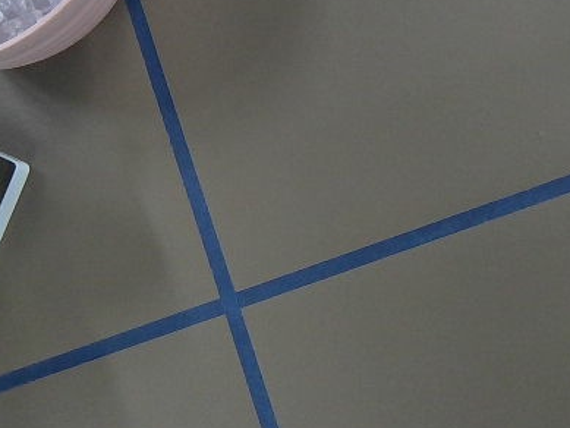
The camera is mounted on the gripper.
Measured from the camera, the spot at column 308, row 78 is 42 cm away.
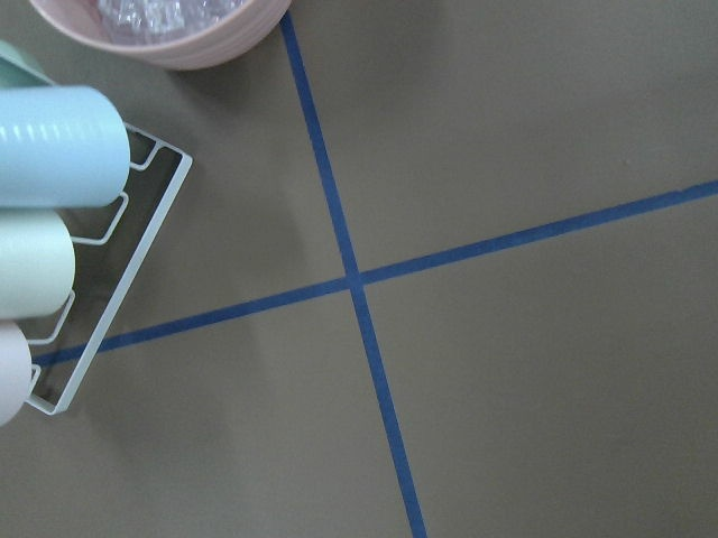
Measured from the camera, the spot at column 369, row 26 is 39 cm away.
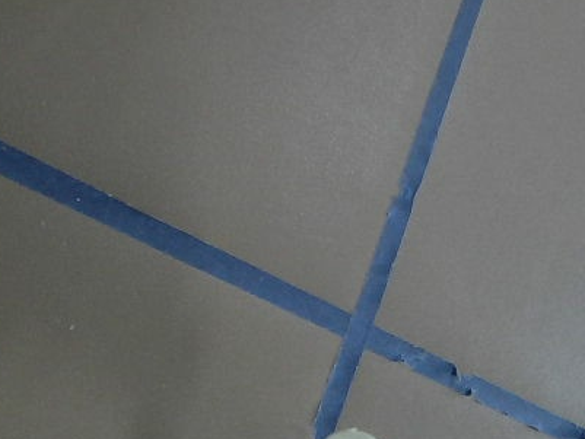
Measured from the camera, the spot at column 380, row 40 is 29 cm away.
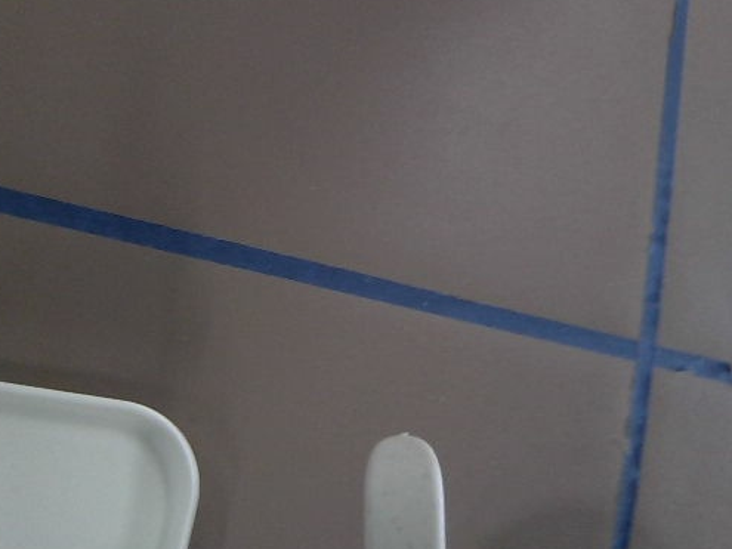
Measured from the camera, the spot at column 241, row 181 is 29 cm away.
